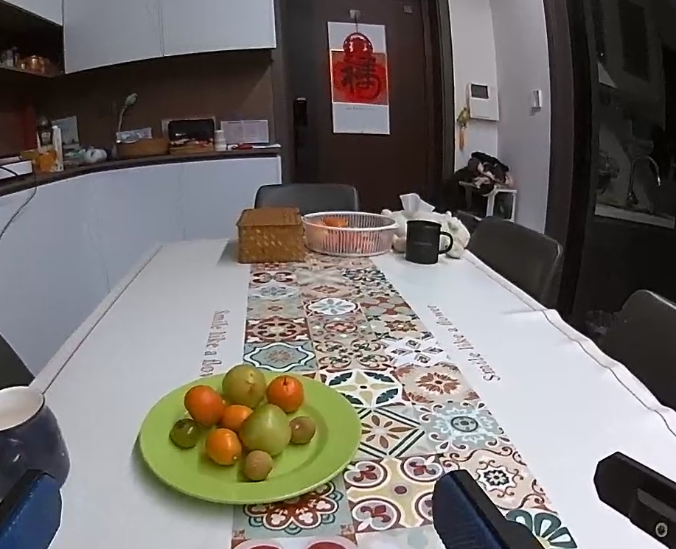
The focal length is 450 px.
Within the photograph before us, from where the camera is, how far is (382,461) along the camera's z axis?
1.352ft

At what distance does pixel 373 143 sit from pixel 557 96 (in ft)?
3.670

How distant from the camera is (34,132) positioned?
195.9 cm

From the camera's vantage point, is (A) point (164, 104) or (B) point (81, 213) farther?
(A) point (164, 104)

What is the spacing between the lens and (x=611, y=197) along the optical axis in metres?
2.562

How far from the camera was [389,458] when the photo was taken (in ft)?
1.364

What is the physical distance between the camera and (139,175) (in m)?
1.962

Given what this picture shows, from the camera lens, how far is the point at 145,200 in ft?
6.552

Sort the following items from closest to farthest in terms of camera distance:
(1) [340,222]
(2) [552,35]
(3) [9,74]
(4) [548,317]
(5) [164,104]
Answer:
(4) [548,317], (1) [340,222], (3) [9,74], (2) [552,35], (5) [164,104]

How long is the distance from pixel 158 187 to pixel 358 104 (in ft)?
4.051

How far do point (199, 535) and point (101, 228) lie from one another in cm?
198.7

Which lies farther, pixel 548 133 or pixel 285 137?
pixel 285 137

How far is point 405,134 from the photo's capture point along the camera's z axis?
2.597m

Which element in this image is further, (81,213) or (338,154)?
(338,154)

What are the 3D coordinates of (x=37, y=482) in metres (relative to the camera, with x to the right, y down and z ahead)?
(-0.072, 0.049, 0.084)

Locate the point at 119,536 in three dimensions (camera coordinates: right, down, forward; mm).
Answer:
(-170, 210, 288)

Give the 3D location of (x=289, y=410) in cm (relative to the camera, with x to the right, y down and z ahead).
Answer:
(-5.0, 14.5, 46.5)

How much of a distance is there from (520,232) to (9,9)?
1.969 m

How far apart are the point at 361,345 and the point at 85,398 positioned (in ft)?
1.281

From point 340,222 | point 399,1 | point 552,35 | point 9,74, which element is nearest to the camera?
point 340,222

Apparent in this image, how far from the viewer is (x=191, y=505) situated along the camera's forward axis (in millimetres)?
335

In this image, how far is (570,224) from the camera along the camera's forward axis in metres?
2.008

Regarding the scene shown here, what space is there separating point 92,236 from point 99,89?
34.42 inches
